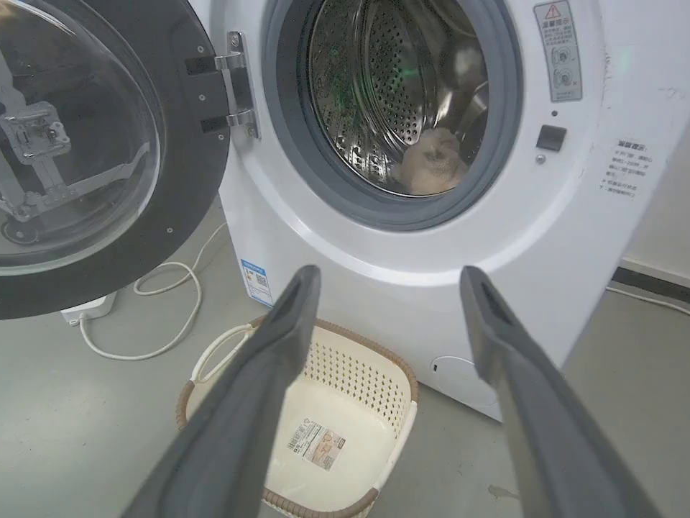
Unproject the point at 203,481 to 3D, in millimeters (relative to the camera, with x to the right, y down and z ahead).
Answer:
(-22, 35, 56)

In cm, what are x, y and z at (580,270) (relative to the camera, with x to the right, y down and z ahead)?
(24.8, 1.2, 34.7)

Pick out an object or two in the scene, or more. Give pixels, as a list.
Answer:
- white cable (199, 298)

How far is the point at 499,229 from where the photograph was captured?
398 mm

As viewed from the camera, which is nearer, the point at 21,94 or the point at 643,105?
the point at 643,105

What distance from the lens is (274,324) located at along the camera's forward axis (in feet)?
0.29

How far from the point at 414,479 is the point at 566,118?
21.00 inches

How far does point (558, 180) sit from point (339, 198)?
0.30m

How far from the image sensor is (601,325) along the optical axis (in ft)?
2.42

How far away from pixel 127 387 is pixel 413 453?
21.37 inches

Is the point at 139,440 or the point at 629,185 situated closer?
the point at 629,185

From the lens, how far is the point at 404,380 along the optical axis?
0.52 m

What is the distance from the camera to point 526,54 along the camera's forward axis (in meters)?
0.29

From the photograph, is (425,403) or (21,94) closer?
(21,94)

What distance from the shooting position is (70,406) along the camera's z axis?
0.67 meters

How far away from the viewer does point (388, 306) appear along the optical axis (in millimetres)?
557

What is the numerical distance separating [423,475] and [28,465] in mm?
636

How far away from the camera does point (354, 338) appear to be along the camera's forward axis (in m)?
0.56
